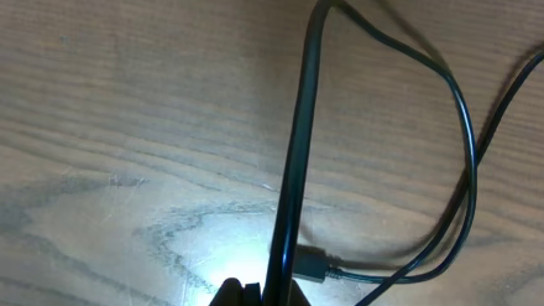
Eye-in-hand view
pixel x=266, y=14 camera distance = 22.1 cm.
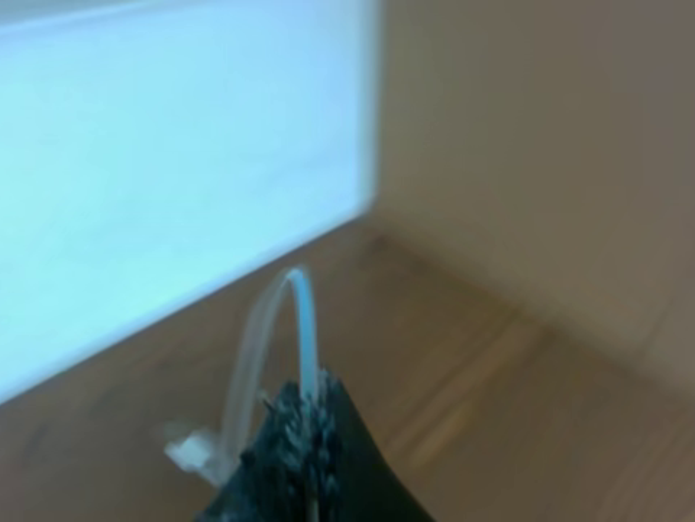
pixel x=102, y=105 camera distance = 41.0 cm.
